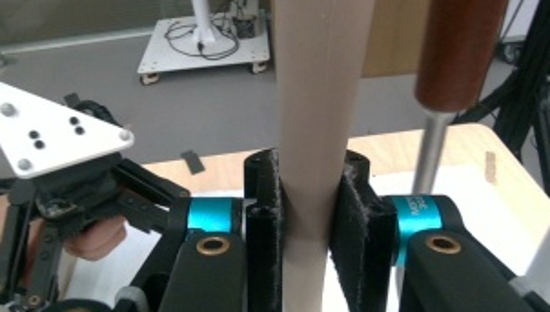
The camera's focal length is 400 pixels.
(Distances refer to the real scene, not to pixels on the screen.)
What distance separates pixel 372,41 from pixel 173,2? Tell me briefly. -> The estimated distance from pixel 173,2 to pixel 372,41 is 1.30 metres.
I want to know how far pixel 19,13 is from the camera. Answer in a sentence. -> From the viewpoint of this photo, pixel 19,13 is 2.37 metres away.
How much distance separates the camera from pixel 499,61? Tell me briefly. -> Pixel 499,61 appears at a camera distance of 1.98 metres.
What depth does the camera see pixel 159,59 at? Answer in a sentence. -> The estimated depth of pixel 159,59 from the camera is 2.06 metres.
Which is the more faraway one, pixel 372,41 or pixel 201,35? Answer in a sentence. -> Given pixel 372,41 and pixel 201,35, the farther one from the lens is pixel 201,35.
